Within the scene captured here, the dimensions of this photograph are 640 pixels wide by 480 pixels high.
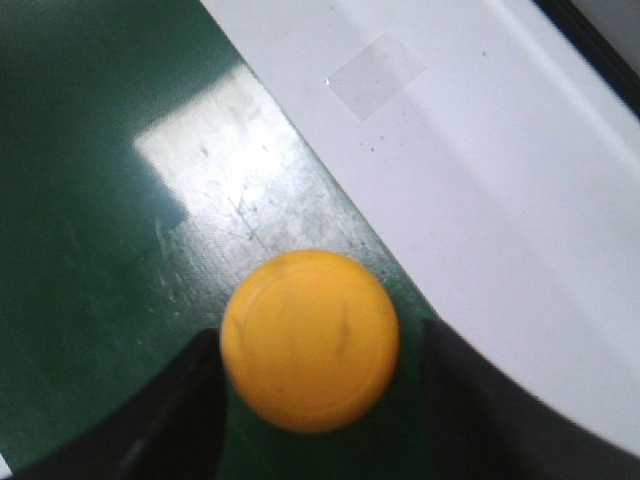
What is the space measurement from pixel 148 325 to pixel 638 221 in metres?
0.249

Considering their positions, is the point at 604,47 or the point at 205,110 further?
the point at 604,47

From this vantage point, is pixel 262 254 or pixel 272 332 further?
pixel 262 254

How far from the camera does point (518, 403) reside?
7.8 cm

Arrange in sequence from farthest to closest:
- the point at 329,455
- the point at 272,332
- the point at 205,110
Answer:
the point at 205,110 → the point at 329,455 → the point at 272,332

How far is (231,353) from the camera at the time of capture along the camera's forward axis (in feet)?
0.356

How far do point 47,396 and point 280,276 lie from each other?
0.362 feet

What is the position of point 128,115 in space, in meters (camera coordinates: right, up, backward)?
(-0.072, 0.043, -0.188)

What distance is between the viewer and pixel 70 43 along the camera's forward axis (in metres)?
0.192

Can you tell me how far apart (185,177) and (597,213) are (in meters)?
0.212

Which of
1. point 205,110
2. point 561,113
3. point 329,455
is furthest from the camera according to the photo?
point 561,113

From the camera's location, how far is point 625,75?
0.888 ft

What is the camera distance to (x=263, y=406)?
0.107 m

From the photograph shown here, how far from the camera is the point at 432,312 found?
0.578 feet

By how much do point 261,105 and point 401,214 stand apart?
0.102 m

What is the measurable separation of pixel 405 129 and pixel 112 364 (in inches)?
7.14

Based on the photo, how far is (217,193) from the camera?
0.184 m

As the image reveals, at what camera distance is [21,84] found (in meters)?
0.189

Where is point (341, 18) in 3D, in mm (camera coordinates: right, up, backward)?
(14, 117, -275)

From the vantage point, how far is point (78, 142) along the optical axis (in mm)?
186

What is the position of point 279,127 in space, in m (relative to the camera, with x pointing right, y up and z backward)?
(-0.014, 0.039, -0.189)

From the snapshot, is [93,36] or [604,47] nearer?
[93,36]

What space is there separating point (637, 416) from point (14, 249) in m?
0.288
